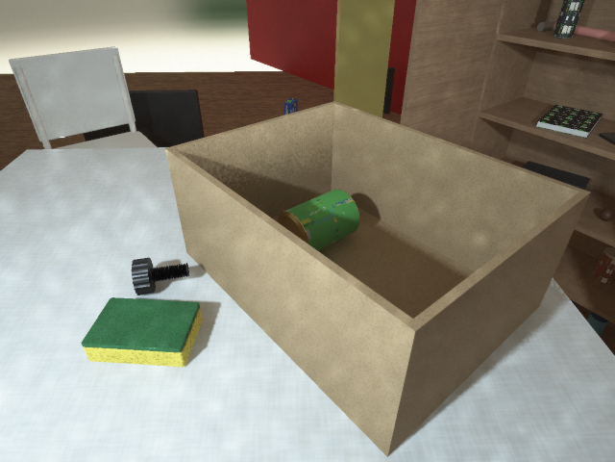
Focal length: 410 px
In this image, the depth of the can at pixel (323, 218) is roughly 23 inches.
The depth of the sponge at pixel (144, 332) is 18 inches.
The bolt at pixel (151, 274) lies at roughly 21 inches from the camera.
